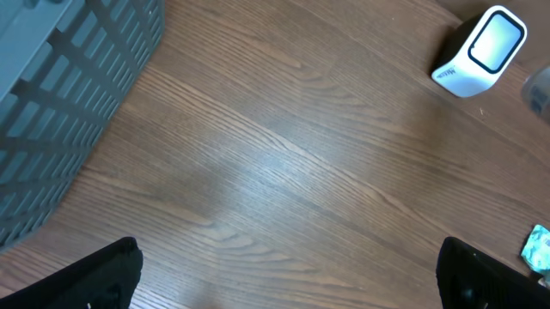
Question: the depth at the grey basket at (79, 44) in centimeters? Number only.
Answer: 19.2

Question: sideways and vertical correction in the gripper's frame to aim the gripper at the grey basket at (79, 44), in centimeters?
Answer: 13.7 left; 5.7 up

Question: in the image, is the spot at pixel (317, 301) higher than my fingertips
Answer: no

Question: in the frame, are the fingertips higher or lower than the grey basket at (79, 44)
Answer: lower

